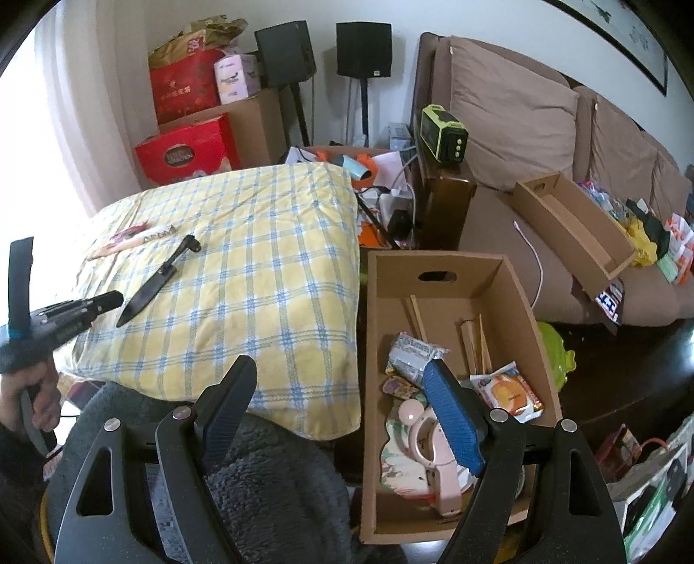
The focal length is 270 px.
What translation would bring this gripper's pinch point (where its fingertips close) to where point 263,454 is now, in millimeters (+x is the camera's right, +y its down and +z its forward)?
(-53, 76, 20)

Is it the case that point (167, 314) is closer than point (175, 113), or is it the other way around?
point (167, 314)

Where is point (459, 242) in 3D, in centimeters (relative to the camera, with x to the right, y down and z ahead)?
(26.5, -10.1, 54.8)

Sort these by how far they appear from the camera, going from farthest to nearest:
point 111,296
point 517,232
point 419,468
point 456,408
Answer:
point 517,232 > point 419,468 > point 111,296 > point 456,408

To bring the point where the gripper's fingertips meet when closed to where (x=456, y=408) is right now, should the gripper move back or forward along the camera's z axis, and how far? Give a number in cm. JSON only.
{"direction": "back", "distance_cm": 5.2}

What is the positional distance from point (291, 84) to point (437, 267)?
31.04 inches

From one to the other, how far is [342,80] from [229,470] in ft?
3.923

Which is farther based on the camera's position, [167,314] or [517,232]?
[517,232]

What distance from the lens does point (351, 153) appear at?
75.7 centimetres

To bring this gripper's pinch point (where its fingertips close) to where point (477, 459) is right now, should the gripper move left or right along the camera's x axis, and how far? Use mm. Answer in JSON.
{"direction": "right", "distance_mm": 38}

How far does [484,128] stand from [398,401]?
77.7 cm

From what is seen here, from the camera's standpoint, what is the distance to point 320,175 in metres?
0.379

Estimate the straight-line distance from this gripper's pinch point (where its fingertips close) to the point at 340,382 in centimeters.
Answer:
8.7

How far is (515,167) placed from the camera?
0.636 m

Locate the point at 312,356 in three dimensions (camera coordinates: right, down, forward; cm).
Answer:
(-2.2, 5.2, 19.9)

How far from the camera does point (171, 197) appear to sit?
40.0cm

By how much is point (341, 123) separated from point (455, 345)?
1.014 meters

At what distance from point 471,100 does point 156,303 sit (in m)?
0.906

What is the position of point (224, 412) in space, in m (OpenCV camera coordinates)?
(-0.038, 0.040, 0.074)

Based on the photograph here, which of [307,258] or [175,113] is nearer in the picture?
[307,258]

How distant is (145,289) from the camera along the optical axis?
251mm

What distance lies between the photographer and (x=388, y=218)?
0.618 m

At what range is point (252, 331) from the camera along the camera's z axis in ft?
0.701

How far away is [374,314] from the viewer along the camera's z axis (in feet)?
1.090

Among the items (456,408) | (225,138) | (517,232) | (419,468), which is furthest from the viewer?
(225,138)

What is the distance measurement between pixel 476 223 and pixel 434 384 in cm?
60.8

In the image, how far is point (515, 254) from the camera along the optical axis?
0.519 m
